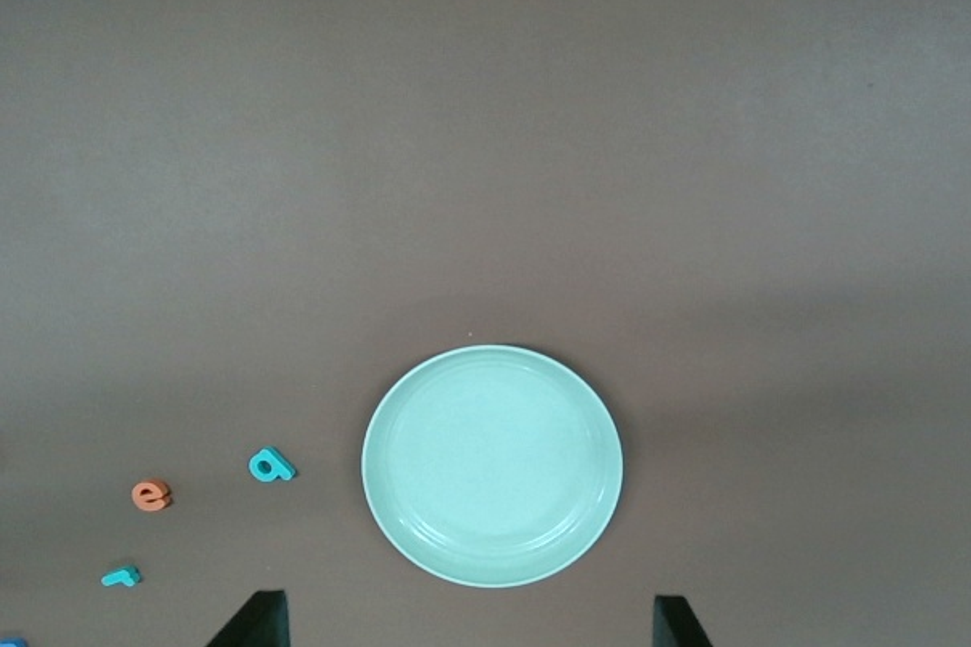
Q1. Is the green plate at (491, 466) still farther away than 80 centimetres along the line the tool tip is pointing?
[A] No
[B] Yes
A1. A

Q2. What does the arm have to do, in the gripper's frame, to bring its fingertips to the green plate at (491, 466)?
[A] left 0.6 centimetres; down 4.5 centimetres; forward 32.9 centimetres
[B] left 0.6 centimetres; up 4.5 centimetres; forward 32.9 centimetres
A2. A

